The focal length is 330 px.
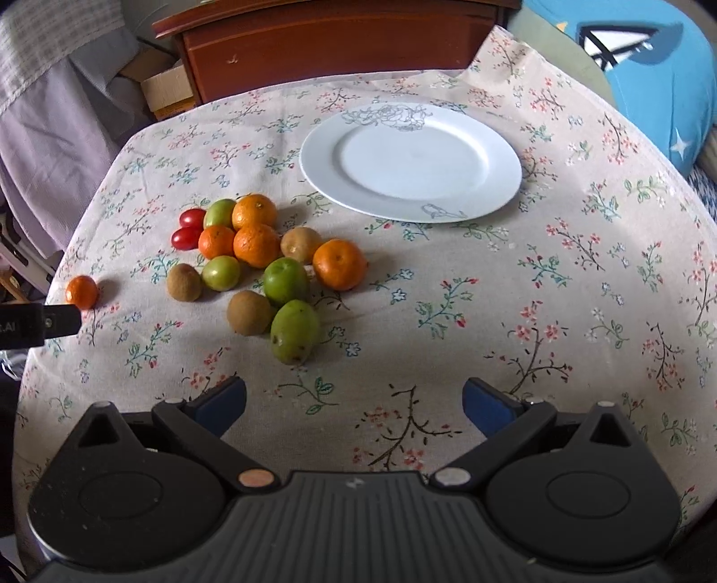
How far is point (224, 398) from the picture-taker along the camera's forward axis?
108 mm

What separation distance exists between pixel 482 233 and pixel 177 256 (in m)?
0.242

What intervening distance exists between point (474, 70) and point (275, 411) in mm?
493

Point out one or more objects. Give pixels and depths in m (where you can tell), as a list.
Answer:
- white plate [410,160]: 0.287 m
- blue cushion [659,81]
- green fruit [295,332]: 0.176 m

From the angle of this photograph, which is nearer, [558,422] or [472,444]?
[558,422]

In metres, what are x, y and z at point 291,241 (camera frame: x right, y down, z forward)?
(-0.042, -0.040, 0.215)

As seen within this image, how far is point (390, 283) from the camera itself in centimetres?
21.8

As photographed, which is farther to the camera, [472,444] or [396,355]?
[396,355]

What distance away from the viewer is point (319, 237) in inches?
8.69

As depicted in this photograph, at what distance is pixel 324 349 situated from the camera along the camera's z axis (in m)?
0.194

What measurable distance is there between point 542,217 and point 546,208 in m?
0.015

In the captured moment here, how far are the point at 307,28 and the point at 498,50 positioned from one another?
0.823 ft

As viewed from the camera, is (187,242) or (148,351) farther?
(187,242)

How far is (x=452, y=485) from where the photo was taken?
5.5cm

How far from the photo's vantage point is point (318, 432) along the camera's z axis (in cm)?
16.6

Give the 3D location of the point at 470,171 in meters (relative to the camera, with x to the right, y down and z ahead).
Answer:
(0.105, -0.118, 0.274)

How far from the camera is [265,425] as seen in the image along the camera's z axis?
17.0 cm

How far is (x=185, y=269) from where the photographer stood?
0.693ft
